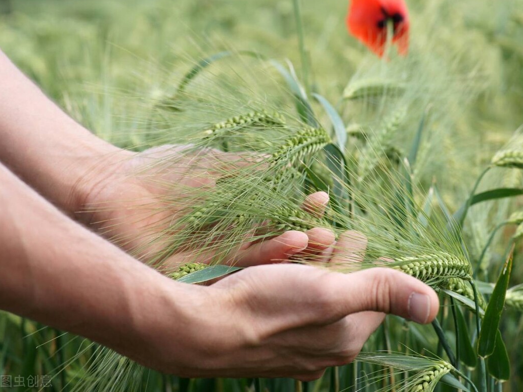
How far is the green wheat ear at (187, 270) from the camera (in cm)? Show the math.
Endpoints: (169, 277), (202, 263)
Actual span ≈ 2.5 cm
Span in the image = √((202 − 169)² + (277 − 263)²) = 36 px
Focal length ≈ 1550 px
Distance from the camera = focal length × actual span / span in the image = 1550 × 2.5 / 36 = 107.6 cm
